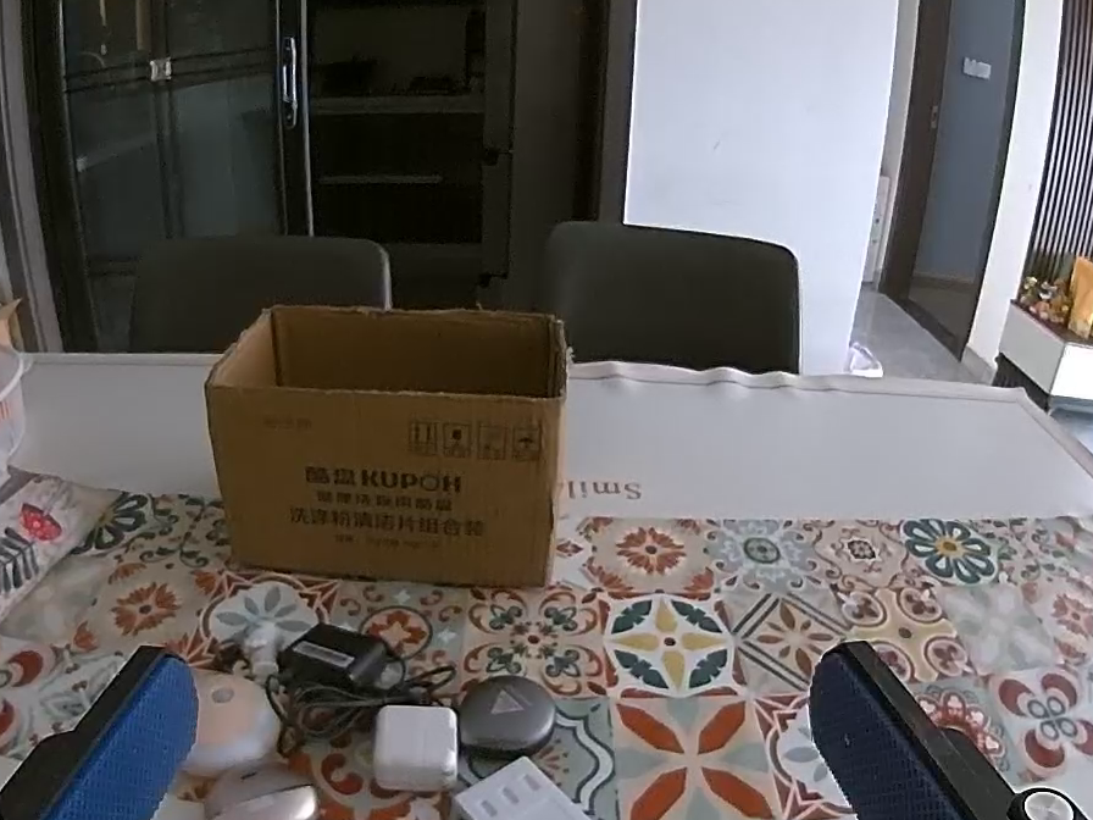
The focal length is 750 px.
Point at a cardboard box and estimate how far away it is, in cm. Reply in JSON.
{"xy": [370, 441], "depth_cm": 46.7}
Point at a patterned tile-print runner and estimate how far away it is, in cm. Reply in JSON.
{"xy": [1054, 640], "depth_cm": 46.2}
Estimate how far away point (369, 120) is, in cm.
325.1
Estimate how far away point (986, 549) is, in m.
0.566
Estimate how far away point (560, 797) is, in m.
0.362
